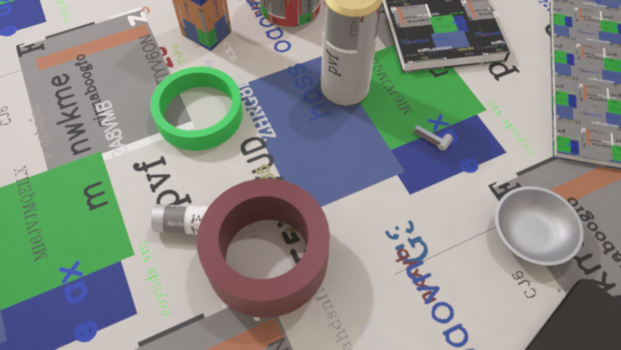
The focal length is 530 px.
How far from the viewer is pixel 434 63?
603mm

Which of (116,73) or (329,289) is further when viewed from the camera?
(116,73)

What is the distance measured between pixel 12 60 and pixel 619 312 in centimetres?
67.5

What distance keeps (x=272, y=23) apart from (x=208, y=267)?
13.14 inches

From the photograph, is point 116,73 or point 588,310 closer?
point 588,310

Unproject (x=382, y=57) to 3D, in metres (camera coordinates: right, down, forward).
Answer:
(0.083, -0.135, 0.617)

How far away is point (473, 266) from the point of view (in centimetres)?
48.9

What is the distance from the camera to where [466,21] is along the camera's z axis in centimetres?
62.5

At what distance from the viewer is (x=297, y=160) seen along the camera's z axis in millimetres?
546

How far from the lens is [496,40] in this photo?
610 millimetres

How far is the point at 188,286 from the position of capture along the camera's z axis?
47.9cm

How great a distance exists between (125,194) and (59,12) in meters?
0.281

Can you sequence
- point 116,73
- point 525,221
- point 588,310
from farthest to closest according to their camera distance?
point 116,73
point 525,221
point 588,310

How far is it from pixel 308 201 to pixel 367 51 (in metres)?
0.160

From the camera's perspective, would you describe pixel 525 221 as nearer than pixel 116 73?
Yes

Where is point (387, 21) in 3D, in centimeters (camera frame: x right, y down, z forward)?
(9.3, -18.5, 64.7)

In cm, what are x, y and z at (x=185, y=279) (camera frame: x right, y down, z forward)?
(-11.3, 9.4, 48.2)

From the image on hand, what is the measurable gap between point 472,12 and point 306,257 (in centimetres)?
37.6

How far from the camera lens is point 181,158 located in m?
0.547

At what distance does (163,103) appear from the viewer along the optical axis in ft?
1.864

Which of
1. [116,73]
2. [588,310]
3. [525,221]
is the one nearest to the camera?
[588,310]

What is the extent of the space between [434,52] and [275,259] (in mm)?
296

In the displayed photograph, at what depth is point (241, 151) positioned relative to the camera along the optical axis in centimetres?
55.2
